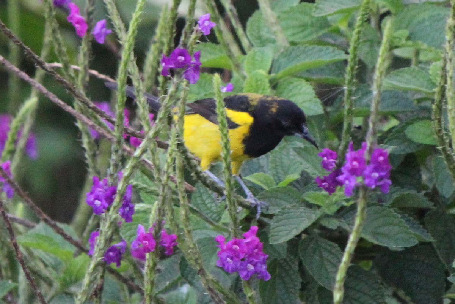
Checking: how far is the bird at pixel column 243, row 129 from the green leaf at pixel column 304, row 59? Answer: They're about 6.4 inches apart.
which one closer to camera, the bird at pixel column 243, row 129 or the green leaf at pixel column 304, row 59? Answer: It looks like the green leaf is nearer.
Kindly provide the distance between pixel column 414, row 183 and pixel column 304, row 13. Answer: The distance is about 7.2 inches.
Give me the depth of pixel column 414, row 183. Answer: 29.0 inches, roughly.
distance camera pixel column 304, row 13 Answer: It's roughly 31.6 inches from the lens.
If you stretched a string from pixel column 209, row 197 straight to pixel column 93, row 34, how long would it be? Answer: About 6.2 inches, straight-line.
